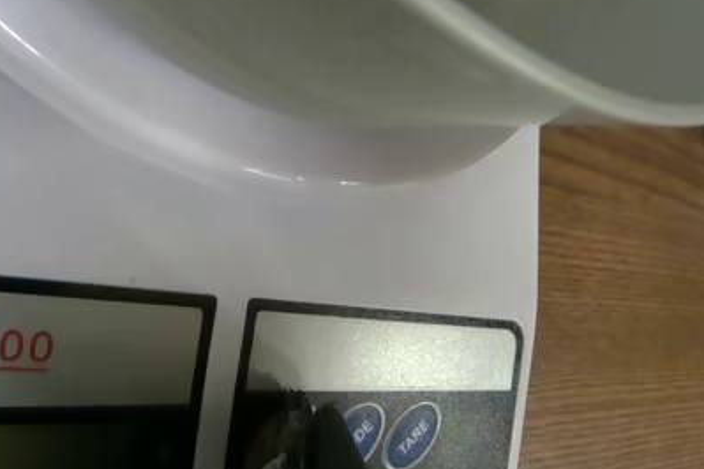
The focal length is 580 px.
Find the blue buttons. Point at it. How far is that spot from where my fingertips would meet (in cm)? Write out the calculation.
Where the fingertips would meet: at (314, 438), depth ≈ 9.5 cm
Blue buttons: at (413, 436), depth ≈ 11.5 cm
Forward = object depth − fingertip depth = 11.5 − 9.5 = 2.0 cm
Right of the fingertips ≈ 2.0 cm
Down from the fingertips ≈ 0.7 cm
Distance = √(forward² + right² + down²) = √(2.0² + 2.0² + 0.7²) = 2.9 cm
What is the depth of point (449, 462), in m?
0.120
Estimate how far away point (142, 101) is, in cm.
9.0
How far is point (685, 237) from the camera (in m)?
0.223
